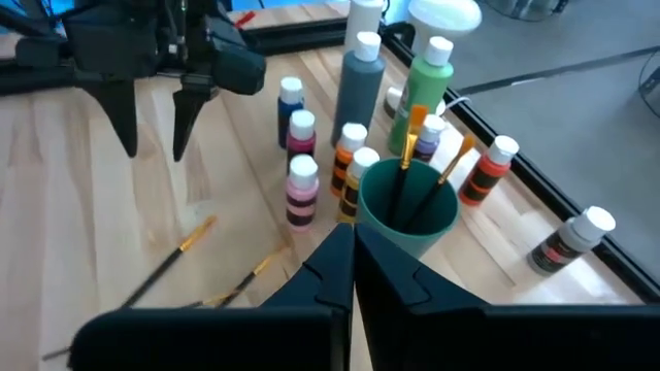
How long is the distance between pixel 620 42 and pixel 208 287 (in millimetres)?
3718

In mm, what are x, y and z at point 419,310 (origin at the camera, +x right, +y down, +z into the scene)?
(16, 22, 58)

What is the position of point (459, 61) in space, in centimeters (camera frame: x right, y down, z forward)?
(90.8, -83.7, 231.0)

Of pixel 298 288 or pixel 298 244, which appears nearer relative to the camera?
pixel 298 288

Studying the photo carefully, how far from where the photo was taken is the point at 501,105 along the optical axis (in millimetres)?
2046

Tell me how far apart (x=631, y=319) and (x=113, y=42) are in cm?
27.1

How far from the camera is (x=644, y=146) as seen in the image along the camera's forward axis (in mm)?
1942

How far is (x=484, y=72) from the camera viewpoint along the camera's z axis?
2.26 metres

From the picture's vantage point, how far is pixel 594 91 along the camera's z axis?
2271mm

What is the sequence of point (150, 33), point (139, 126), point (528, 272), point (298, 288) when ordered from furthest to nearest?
1. point (139, 126)
2. point (528, 272)
3. point (150, 33)
4. point (298, 288)

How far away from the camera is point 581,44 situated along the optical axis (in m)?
2.67

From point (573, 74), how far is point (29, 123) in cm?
298.3

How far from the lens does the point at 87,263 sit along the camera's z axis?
341 mm

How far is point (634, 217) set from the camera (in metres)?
1.59

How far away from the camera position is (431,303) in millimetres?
60

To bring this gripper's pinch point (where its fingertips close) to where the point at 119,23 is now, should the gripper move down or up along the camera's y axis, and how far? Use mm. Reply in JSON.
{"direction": "up", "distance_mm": 122}

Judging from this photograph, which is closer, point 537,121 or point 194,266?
point 194,266

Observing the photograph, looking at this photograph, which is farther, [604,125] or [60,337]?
[604,125]

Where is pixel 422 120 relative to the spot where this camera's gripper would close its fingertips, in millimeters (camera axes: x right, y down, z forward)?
(70, -72, 178)

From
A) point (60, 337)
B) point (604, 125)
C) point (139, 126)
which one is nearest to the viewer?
point (60, 337)

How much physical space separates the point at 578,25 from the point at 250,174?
360.7 centimetres

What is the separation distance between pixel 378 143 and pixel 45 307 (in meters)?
0.42

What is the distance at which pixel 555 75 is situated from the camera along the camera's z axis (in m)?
2.35

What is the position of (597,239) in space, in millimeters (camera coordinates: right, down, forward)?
(263, 56, 323)

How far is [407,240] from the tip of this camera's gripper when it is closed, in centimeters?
16.5

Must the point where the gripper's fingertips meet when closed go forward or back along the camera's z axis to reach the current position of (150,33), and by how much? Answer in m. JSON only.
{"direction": "forward", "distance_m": 0.108}

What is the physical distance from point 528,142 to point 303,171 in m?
1.93
